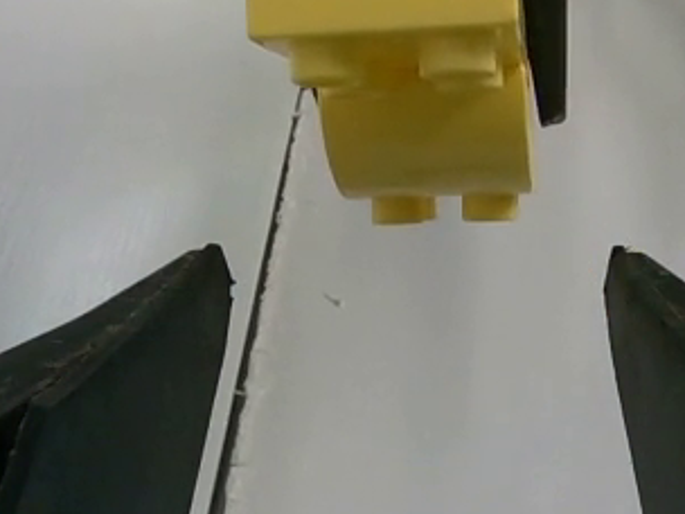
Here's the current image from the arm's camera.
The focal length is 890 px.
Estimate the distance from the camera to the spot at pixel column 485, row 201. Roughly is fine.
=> 14cm
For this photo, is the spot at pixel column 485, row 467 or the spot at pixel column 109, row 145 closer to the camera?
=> the spot at pixel column 109, row 145
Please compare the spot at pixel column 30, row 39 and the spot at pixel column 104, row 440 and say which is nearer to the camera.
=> the spot at pixel column 104, row 440
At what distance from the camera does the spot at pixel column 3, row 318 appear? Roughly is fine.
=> 38cm
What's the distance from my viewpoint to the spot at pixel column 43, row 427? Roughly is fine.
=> 9cm
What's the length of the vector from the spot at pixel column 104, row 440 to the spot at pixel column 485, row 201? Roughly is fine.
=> 7cm
